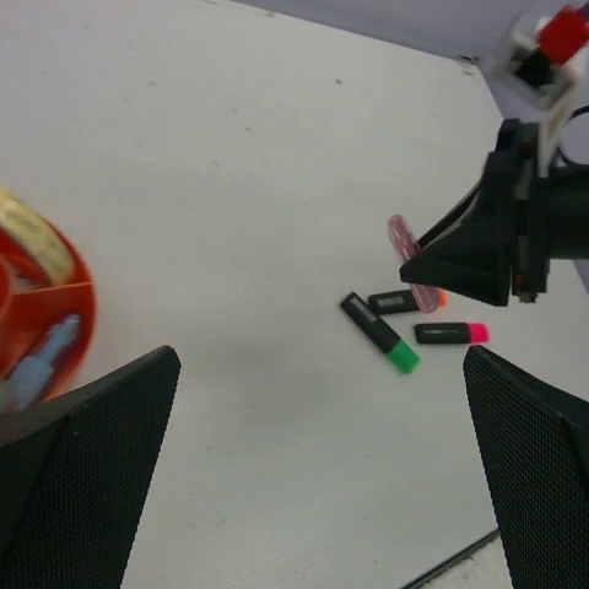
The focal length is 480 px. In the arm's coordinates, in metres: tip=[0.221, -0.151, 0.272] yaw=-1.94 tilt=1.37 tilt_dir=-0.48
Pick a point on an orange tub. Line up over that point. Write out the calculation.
Orange tub: at (86, 295)
Spot straight below the gripper: (146, 483)
Gap right in the picture ≈ -0.071 m
Gap up in the picture ≈ 0.094 m
Picture right, in the arm's axes = (cos(yaw), sin(yaw)) = (cos(-1.94), sin(-1.94)) = (-0.361, -0.933)
Picture up, in the arm's axes = (-sin(yaw), cos(yaw)) = (0.933, -0.361)
Move = gap right × picture right + gap up × picture up = -0.071 × (-0.361, -0.933) + 0.094 × (0.933, -0.361) = (0.113, 0.032) m
New position = tip + move = (0.221, -0.151) + (0.113, 0.032) = (0.334, -0.119) m
Length of the move = √(0.113² + 0.032²) = 0.117 m
Lined up to begin with (within 0.02 m)? 0.117 ≥ 0.02, so no
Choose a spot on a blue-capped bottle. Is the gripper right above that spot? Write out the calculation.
Blue-capped bottle: at (46, 350)
Spot straight below the gripper: (146, 483)
Gap right in the picture ≈ -0.084 m
Gap up in the picture ≈ 0.065 m
Picture right, in the arm's axes = (cos(yaw), sin(yaw)) = (cos(-1.94), sin(-1.94)) = (-0.361, -0.933)
Picture up, in the arm's axes = (-sin(yaw), cos(yaw)) = (0.933, -0.361)
Move = gap right × picture right + gap up × picture up = -0.084 × (-0.361, -0.933) + 0.065 × (0.933, -0.361) = (0.091, 0.055) m
New position = tip + move = (0.221, -0.151) + (0.091, 0.055) = (0.312, -0.096) m
Length of the move = √(0.091² + 0.055²) = 0.106 m
Lined up (within 0.02 m)? 0.106 ≥ 0.02, so no
